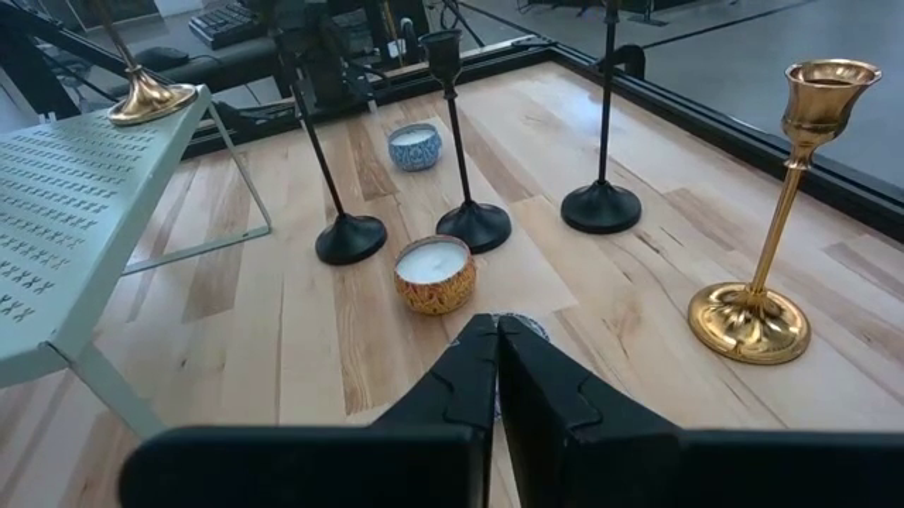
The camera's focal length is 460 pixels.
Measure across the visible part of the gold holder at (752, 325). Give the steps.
Actual size: about 16.2 cm
Opposite edges: (739, 360), (820, 59)
Size in the image = sqrt((820 - 739)^2 + (360 - 59)^2) = 312 px
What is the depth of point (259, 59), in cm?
95.5
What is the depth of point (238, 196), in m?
0.555
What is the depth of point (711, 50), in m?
2.914
